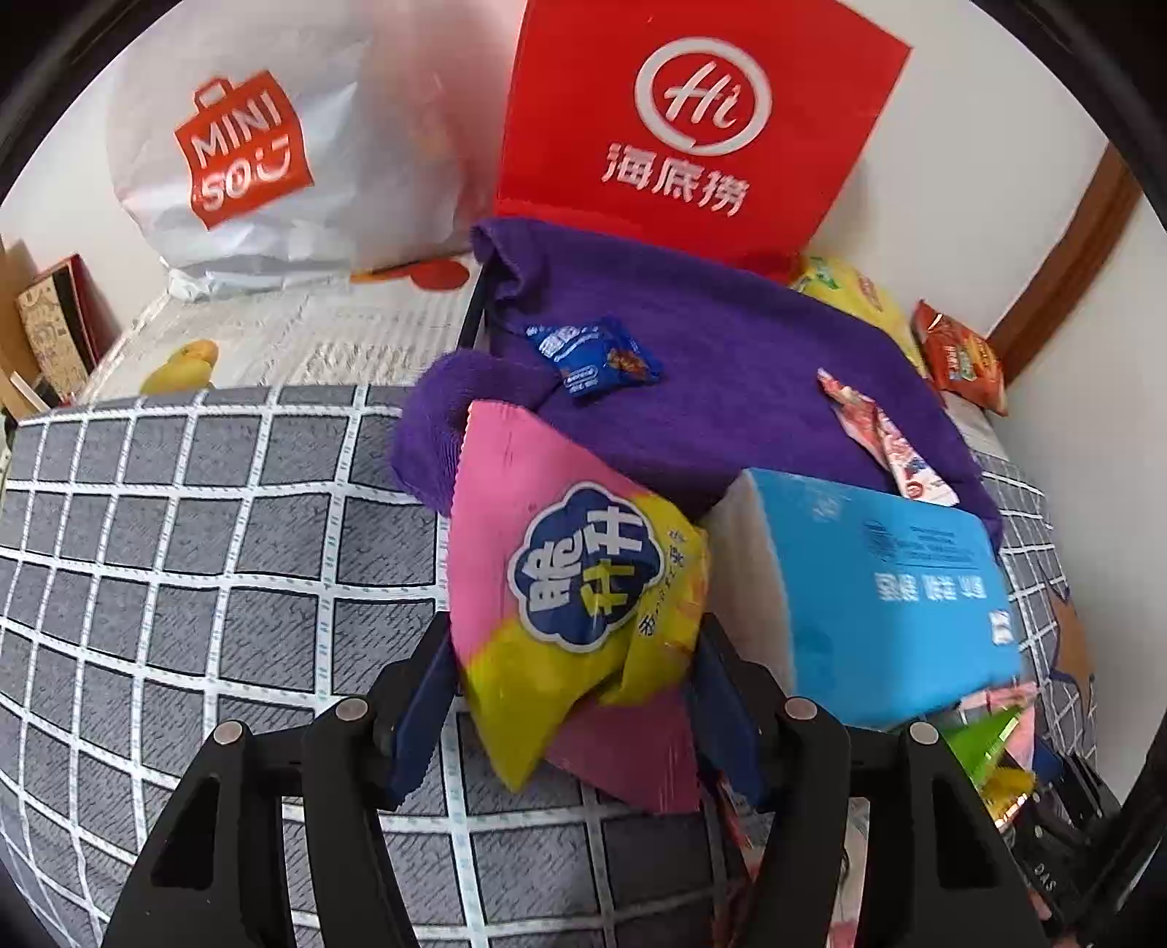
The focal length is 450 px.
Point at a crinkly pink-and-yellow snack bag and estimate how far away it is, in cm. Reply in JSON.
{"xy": [577, 574], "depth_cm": 9.1}
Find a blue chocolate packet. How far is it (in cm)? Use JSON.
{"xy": [597, 356], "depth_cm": 20.0}
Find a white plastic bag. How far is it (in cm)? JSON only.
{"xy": [342, 189], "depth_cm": 18.1}
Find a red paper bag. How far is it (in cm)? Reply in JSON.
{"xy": [626, 143], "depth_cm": 20.7}
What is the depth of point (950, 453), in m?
0.227
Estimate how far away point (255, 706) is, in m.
0.108
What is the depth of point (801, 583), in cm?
11.1
